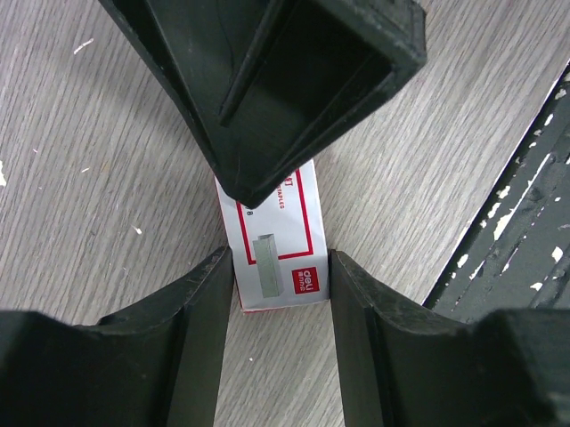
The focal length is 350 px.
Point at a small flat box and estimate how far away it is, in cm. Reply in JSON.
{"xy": [284, 234], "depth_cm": 13.8}
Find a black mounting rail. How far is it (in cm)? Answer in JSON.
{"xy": [525, 221], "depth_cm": 14.9}
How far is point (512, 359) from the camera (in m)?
0.04
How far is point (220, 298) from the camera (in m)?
0.12
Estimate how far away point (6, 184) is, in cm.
14.7
